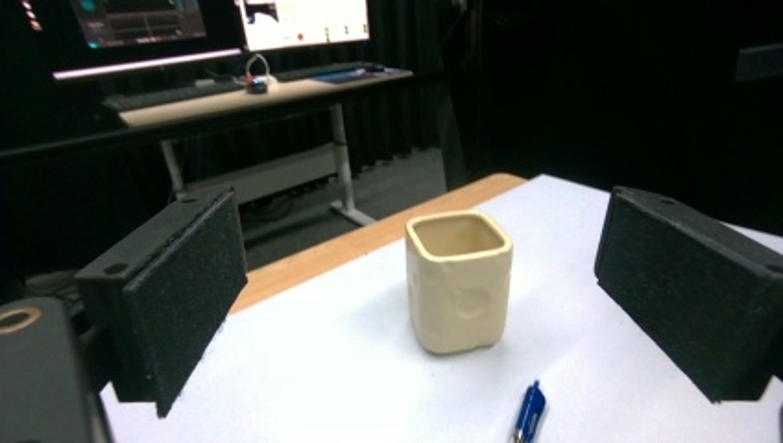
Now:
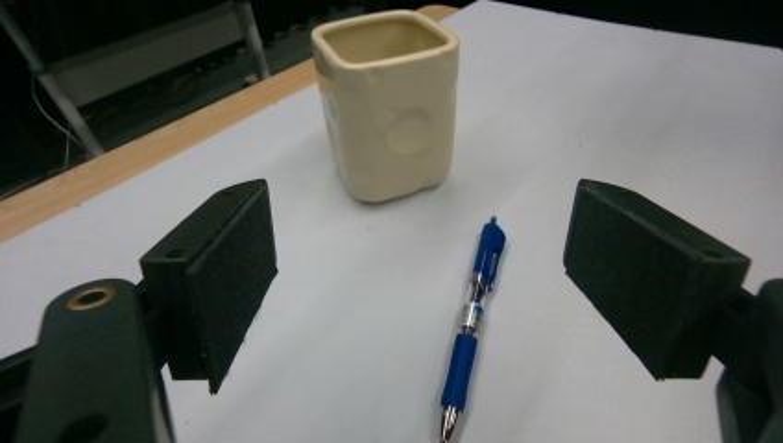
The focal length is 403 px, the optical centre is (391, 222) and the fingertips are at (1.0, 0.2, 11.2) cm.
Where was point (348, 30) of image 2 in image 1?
[432, 223]
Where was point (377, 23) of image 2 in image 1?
[454, 218]
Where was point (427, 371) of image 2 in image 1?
out of view
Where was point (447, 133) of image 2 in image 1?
[502, 307]
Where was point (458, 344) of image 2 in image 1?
out of view
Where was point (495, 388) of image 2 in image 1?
out of view
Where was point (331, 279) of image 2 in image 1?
[398, 416]
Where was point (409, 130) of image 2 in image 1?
[471, 303]
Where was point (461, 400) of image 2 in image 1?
out of view
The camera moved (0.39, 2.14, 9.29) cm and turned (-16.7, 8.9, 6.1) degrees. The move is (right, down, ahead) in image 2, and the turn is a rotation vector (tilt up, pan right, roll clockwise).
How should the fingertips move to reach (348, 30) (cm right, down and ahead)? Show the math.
Match in image 1: (432, 223)
Lens distortion: small
With the camera's turn undone = (432, 223) rotated by (16.7, -8.9, -6.1) degrees = (363, 101)
Shift in y = 101 − 30 = 71 px
Pixels from centre = 101 − 222 = -121 px
Depth = (focal length × move down − pixels from centre × move ahead) / shift = (403 × 2.14 − (-121) × 9.29) / 71 = (862.42 − (-1124.09)) / 71 = 1986.51 / 71 = 28.0 cm
Right of the camera = (x − centre x) × depth / focal length = (348 − 391) × 28.0 / 403 = -3.0 cm
Down from the camera = (y − centre y) × depth / focal length = (30 − 222) × 28.0 / 403 = -13.3 cm
Offset = (right, down, depth) − fingertips = (-3.0, -13.3, 28.0) − (1.0, 0.2, 11.2) = (-4.0, -13.5, 16.8) cm
Would the fingertips close on that exact spot? no
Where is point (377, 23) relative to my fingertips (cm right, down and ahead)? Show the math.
Match in image 1: (454, 218)
Lens distortion: small
With the camera's turn undone = (454, 218) rotated by (16.7, -8.9, -6.1) degrees = (385, 94)
Shift in y = 94 − 23 = 71 px
Pixels from centre = 94 − 222 = -128 px
Depth = (focal length × move down − pixels from centre × move ahead) / shift = (403 × 2.14 − (-128) × 9.29) / 71 = (862.42 − (-1189.12)) / 71 = 2051.54 / 71 = 28.9 cm
Right of the camera = (x − centre x) × depth / focal length = (377 − 391) × 28.9 / 403 = -1.0 cm
Down from the camera = (y − centre y) × depth / focal length = (23 − 222) × 28.9 / 403 = -14.3 cm
Offset = (right, down, depth) − fingertips = (-1.0, -14.3, 28.9) − (1.0, 0.2, 11.2) = (-2.0, -14.5, 17.7) cm
Would the fingertips close on that exact spot? no
